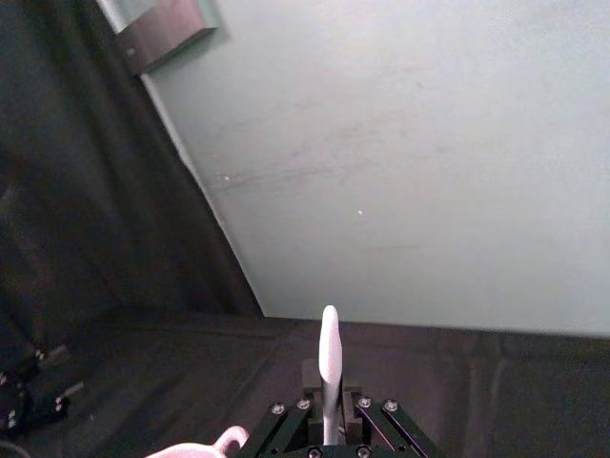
Seen from the camera, point x=38, y=348 lies at a depth of 83 cm.
The depth at point x=272, y=314 is 111 cm.
Point x=121, y=388 appears at a camera distance of 57 cm.
